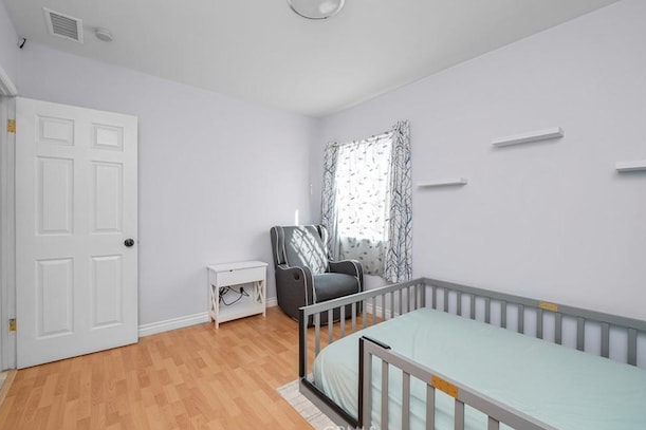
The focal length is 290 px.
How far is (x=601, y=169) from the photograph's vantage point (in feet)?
5.95

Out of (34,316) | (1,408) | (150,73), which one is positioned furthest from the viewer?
(150,73)

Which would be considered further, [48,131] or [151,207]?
[151,207]

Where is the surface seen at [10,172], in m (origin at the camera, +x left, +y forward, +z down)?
(2.33, 2.19, -0.31)

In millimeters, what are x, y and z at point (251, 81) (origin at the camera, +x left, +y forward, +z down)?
(744, 3011, -1385)

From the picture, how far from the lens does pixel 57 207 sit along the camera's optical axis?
7.74 feet

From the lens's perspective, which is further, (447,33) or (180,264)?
(180,264)

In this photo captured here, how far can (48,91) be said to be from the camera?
2.44 meters

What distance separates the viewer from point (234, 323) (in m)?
3.14

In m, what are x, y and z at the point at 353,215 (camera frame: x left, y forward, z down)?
(-0.39, 3.64, 0.00)

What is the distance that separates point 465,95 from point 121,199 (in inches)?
126

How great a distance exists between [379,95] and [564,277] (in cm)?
247

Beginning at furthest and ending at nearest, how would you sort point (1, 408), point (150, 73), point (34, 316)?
point (150, 73), point (34, 316), point (1, 408)

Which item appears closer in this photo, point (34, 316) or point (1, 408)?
point (1, 408)

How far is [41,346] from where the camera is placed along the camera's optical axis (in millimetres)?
2291

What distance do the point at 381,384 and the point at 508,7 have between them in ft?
7.92

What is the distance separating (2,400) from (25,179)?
4.99ft

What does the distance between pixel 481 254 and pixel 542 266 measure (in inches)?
17.0

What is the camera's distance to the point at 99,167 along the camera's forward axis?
8.24 feet

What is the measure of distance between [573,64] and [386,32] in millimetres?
1297

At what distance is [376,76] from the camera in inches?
112

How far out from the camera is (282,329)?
3005 millimetres

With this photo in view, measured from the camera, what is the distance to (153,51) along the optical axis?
245cm
